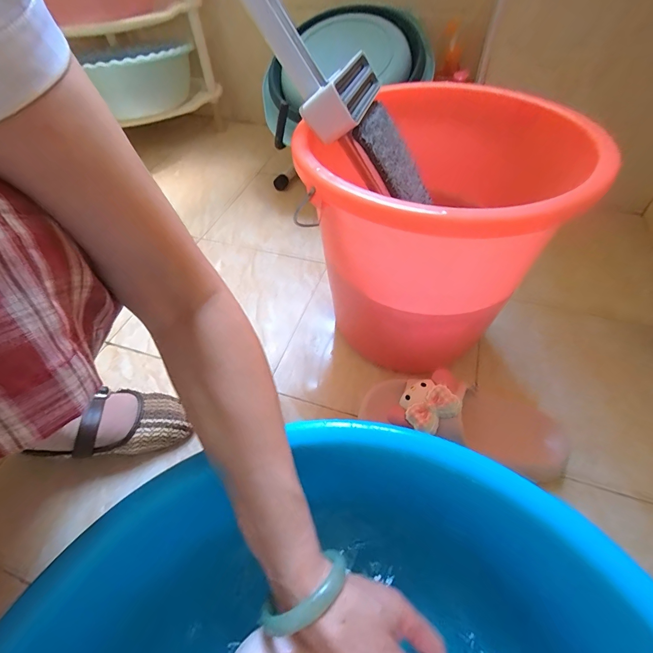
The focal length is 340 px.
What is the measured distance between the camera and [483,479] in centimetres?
26.7

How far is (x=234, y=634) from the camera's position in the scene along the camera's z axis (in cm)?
28.9

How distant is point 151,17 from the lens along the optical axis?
0.832 m

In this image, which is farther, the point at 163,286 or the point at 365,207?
the point at 365,207

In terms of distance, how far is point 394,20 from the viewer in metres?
0.721

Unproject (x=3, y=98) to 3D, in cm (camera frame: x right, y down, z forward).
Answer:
(-12.7, -9.0, 13.5)

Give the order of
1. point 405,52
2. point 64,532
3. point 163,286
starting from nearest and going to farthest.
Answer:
point 163,286 → point 64,532 → point 405,52

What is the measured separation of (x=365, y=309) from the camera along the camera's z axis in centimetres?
44.1

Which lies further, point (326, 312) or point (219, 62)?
point (219, 62)

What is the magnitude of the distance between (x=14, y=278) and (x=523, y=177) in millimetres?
572

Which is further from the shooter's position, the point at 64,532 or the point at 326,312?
the point at 326,312

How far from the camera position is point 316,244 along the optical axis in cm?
71.6

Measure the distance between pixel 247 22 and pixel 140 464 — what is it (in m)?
1.092

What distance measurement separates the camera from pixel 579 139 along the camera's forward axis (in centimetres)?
37.7

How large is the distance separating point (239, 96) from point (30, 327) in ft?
3.891

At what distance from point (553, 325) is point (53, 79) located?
0.672 m

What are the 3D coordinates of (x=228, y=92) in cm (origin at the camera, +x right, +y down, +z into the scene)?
(-31.0, -74.3, 108.6)

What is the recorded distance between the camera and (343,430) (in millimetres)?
302

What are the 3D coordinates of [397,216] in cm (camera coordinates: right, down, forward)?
(5.8, -9.0, 28.1)

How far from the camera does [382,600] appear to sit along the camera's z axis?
0.247 metres

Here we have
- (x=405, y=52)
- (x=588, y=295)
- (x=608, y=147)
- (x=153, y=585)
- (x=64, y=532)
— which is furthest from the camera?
(x=405, y=52)

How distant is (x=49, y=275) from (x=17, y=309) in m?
0.022

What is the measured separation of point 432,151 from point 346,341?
1.146ft
